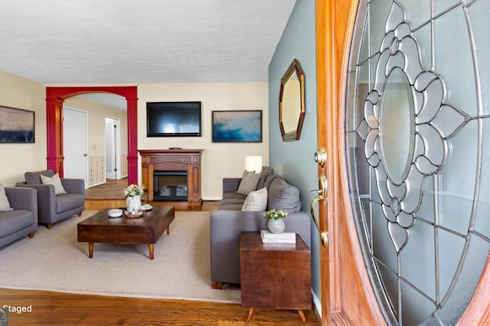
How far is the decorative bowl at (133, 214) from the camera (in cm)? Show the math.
Opposite edges: (124, 214), (143, 214)
Physical span ≈ 21.3 cm
Span in pixels = 143 − 124 = 19 px
Focal length ≈ 270 px
Distance from the camera = focal length × physical span ÷ span in pixels = 270 × 21.3 ÷ 19 = 302.7 cm
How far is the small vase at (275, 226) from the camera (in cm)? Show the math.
Opposite edges: (266, 226), (285, 226)
Physical span ≈ 13.2 cm
Span in pixels = 285 − 266 = 19 px
Distance from the camera = focal length × physical span ÷ span in pixels = 270 × 13.2 ÷ 19 = 187.6 cm
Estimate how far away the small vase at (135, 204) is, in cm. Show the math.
Opposite edges: (135, 195), (134, 212)
Physical span ≈ 19.2 cm
Span in pixels = √((135 − 134)² + (212 − 195)²) = 17 px
Distance from the camera = focal length × physical span ÷ span in pixels = 270 × 19.2 ÷ 17 = 304.9 cm
